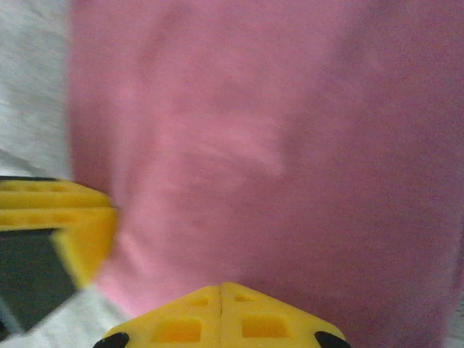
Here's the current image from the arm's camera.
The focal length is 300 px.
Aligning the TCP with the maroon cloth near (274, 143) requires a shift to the right.
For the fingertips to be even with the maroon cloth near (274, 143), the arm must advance 4 centimetres.
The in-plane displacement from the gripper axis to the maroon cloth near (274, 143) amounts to 2 centimetres to the right and 4 centimetres up.
